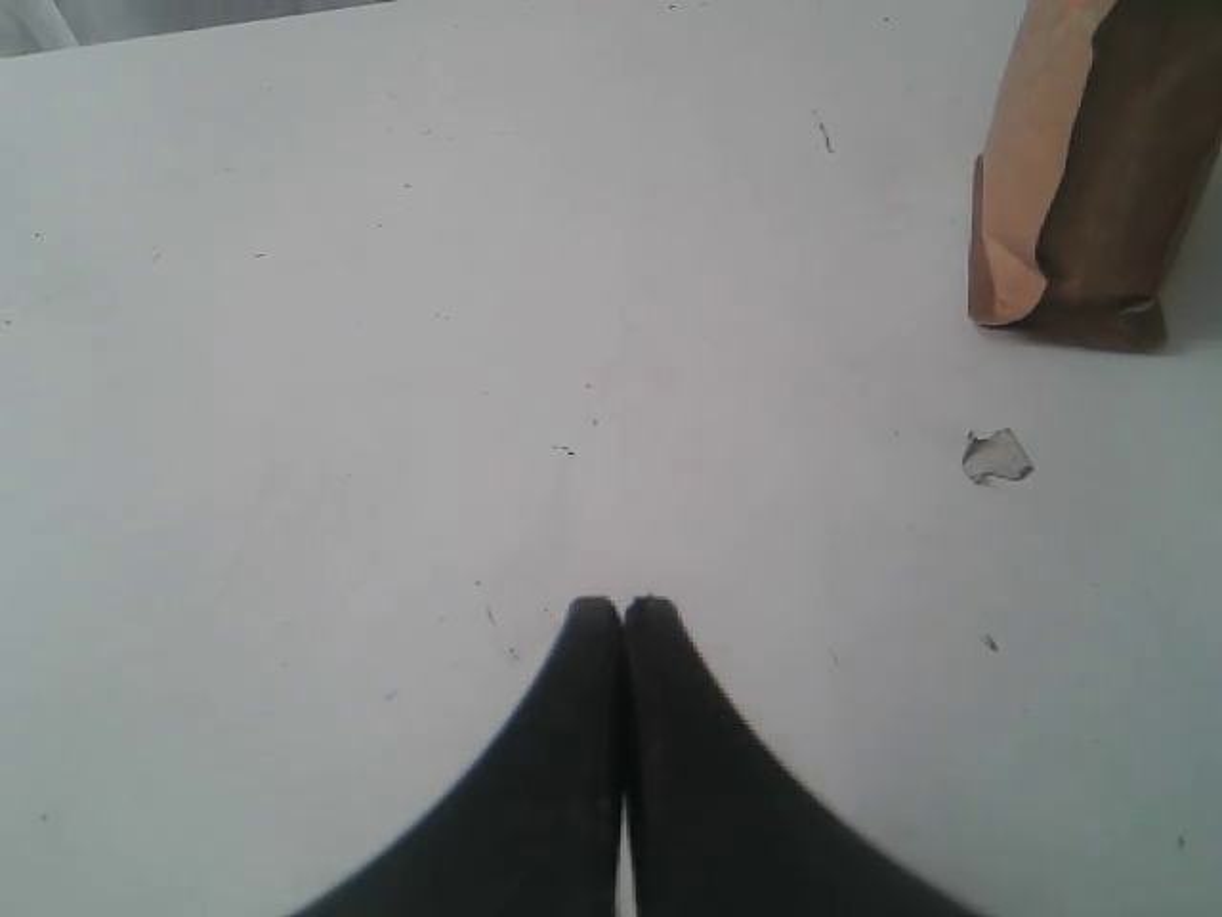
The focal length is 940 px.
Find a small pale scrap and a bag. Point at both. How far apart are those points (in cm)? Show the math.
Small pale scrap: at (995, 457), depth: about 29.5 cm
Bag: at (1100, 148), depth: about 28.6 cm
Offset in the image plane: about 9.7 cm
Depth offset = 29.5 - 28.6 = 0.9 cm
Straight-line distance = sqrt(offset in the image plane^2 + depth offset^2) = sqrt(9.7^2 + 0.9^2) = 9.7 cm
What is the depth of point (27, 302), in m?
0.426
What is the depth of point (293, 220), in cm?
45.2
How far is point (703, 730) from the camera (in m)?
0.084
